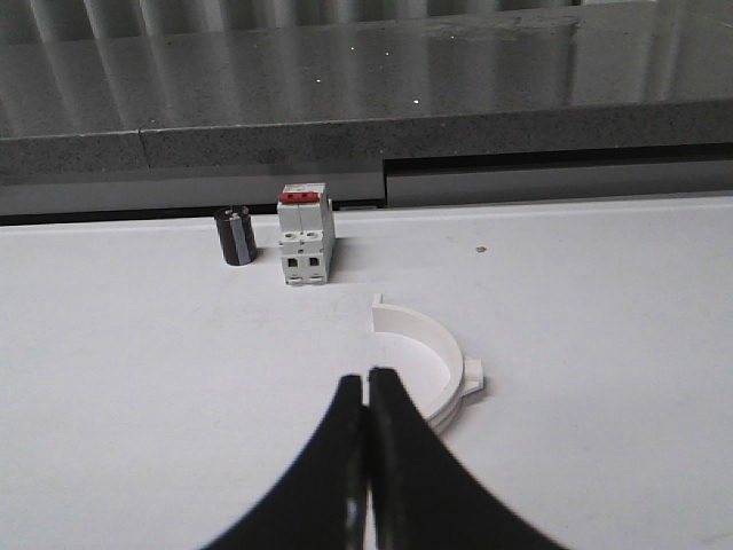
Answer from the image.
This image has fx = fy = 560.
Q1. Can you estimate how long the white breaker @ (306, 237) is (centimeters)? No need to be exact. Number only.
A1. 8

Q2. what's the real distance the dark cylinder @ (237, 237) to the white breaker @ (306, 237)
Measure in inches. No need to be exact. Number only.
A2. 3

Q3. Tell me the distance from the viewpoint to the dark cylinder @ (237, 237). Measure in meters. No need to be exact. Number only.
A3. 0.49

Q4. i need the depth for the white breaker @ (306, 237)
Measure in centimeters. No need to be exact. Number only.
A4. 45

